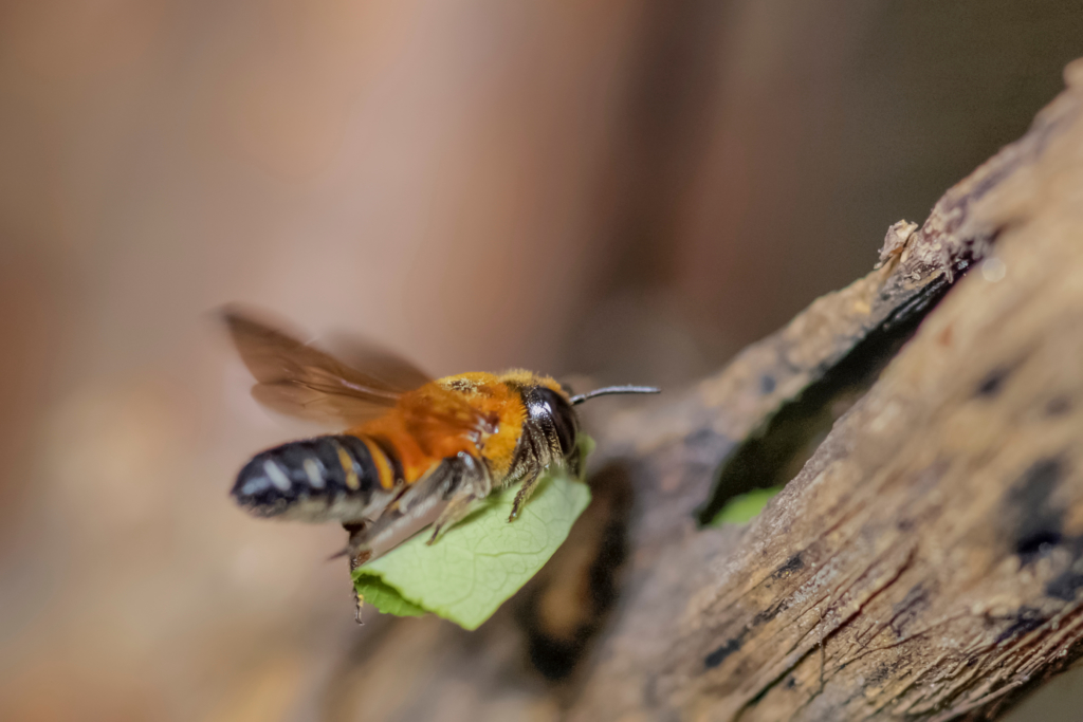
Relative to the camera, the green leaf piece near (477, 555) sits at a depth of 29 mm.
The distance between the lens and the bee near (399, 439) is 32 mm.
The distance between the camera and point (946, 534) comes out to 23 mm.
Taking depth into account, the bee near (399, 439) and the green leaf piece near (477, 555) are 6 mm apart.
Relative to the camera, point (1068, 238) sits at a depth of 20 mm.
